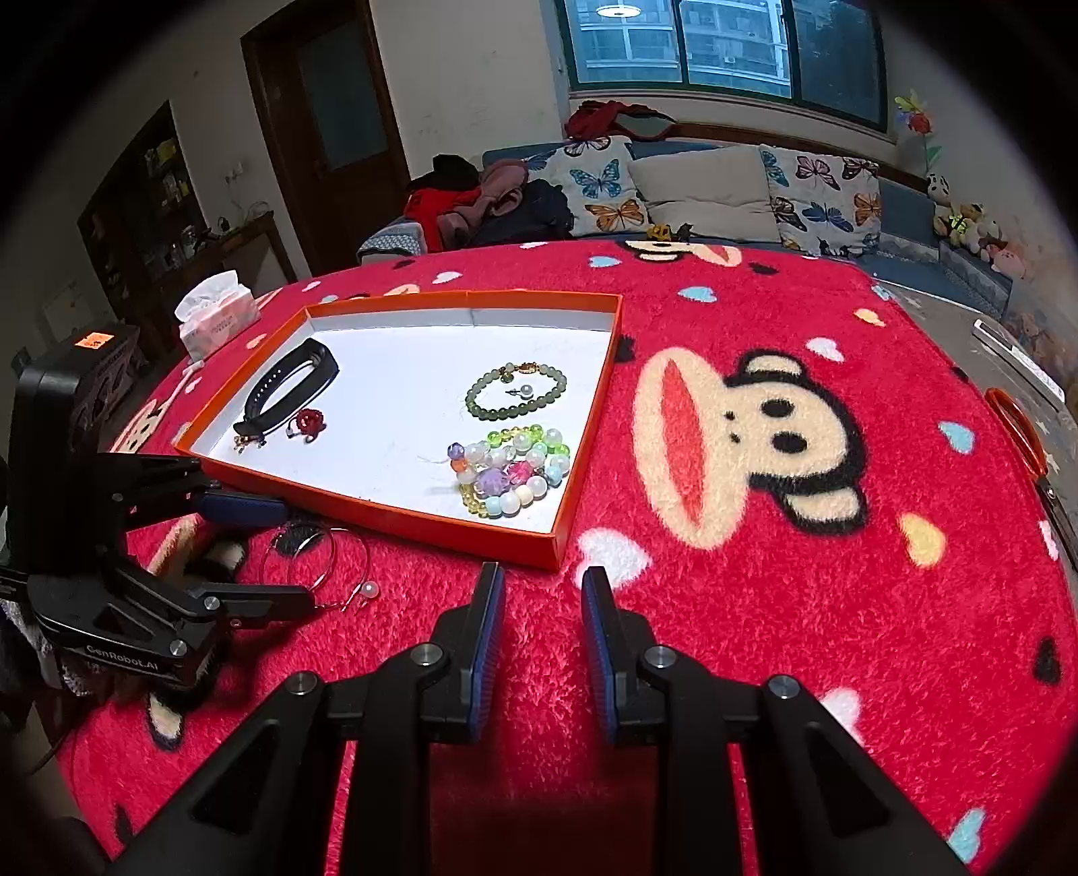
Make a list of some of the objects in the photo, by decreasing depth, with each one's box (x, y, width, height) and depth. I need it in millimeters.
- butterfly pillow: [529, 136, 119, 101], 1366 mm
- beige pillow: [629, 146, 151, 97], 1273 mm
- butterfly pillow: [759, 146, 122, 109], 1131 mm
- pink tissue pack: [176, 271, 84, 90], 398 mm
- orange and white box: [176, 290, 446, 281], 251 mm
- colorful beaded bracelet: [466, 362, 101, 58], 233 mm
- colorful beaded bracelet: [447, 425, 123, 93], 196 mm

